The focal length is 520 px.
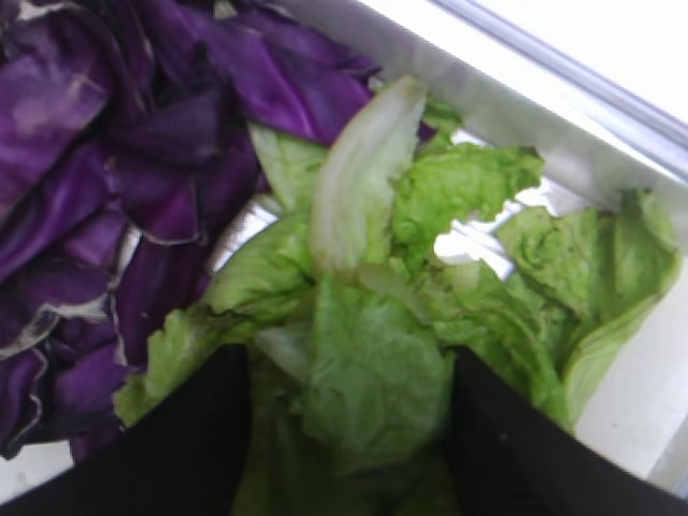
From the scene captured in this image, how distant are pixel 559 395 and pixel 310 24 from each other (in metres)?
0.095

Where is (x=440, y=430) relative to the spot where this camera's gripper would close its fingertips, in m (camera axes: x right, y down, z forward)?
(0.018, 0.002, -0.021)

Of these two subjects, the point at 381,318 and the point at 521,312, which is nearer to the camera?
the point at 381,318

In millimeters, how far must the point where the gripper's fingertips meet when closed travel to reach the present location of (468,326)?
31

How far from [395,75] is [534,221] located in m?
0.049

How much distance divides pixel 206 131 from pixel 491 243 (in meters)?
0.072

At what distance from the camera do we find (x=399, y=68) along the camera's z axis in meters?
0.118

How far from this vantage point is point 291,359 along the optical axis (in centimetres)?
10.5

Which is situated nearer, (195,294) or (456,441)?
(456,441)

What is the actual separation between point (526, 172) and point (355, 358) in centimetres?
5.8

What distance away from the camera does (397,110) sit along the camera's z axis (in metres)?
0.114

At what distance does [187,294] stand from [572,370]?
0.297ft

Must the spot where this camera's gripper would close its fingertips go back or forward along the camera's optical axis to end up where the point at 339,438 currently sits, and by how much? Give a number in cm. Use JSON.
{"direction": "back", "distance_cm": 2.8}

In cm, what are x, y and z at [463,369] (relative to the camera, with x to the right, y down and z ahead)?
(2.3, 2.5, 10.4)

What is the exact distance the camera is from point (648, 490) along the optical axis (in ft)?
0.218

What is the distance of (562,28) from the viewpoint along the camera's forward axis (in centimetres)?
12.9

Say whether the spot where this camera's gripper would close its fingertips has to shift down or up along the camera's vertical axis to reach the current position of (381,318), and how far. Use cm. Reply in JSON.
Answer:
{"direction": "up", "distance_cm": 1.8}

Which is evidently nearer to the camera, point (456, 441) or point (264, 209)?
point (456, 441)

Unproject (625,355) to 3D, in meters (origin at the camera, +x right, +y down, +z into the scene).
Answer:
(0.071, 0.029, 0.135)

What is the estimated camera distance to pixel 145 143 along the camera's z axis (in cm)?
11.0

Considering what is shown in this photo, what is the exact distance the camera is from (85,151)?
11.8cm

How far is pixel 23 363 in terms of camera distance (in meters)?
0.126

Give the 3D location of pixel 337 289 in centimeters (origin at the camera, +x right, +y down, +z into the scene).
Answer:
(-0.2, 0.9, 10.1)

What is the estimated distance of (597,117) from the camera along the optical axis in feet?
0.345

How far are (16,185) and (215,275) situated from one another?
46 millimetres
